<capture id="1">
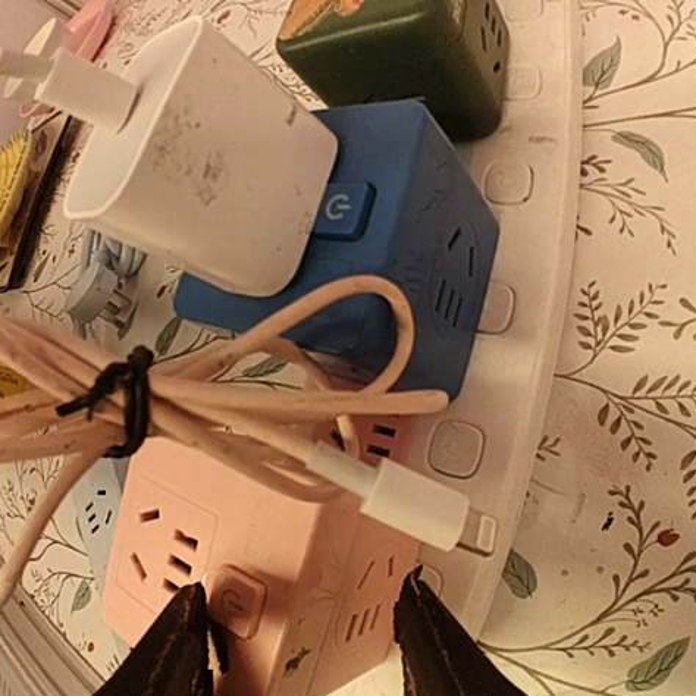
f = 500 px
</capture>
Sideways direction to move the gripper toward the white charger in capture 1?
left

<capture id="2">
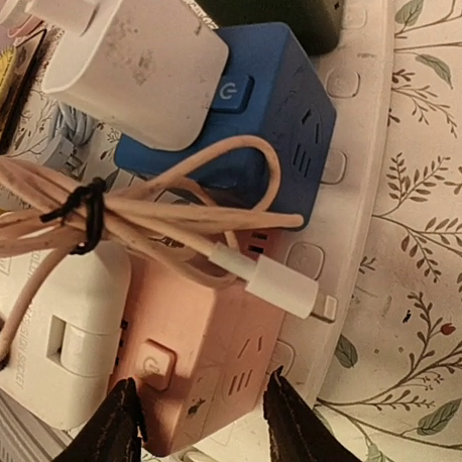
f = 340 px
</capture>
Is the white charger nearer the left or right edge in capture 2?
left

